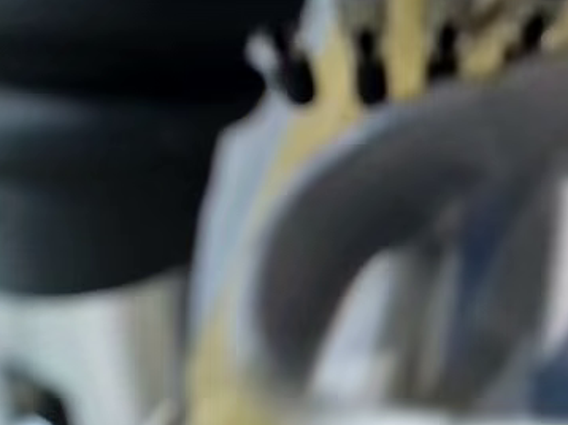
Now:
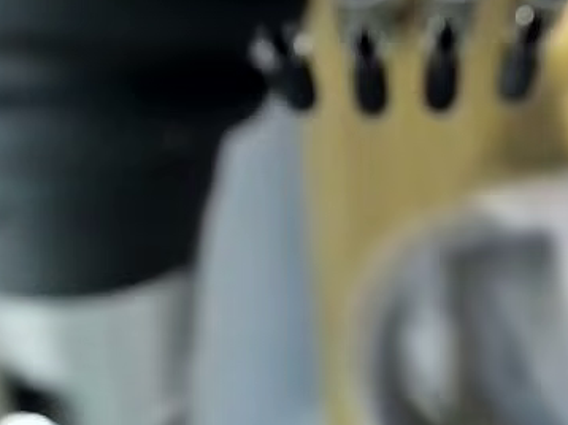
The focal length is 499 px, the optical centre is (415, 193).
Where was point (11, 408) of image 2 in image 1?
on the gripper
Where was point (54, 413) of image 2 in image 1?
on the gripper
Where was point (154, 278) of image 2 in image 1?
on the gripper
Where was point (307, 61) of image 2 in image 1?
on the gripper
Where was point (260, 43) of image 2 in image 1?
on the gripper
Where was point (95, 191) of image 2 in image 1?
on the gripper
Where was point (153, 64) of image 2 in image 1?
on the gripper
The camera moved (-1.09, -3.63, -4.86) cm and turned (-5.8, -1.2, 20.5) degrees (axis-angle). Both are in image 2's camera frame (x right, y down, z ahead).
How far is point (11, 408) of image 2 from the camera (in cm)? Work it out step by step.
Same point in image 1: it moves with the camera, so can't triangulate
Depth by eye ~ 10.1 cm
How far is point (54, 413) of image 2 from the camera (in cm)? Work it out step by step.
Same point in image 1: it moves with the camera, so can't triangulate
Depth by eye ~ 10.0 cm
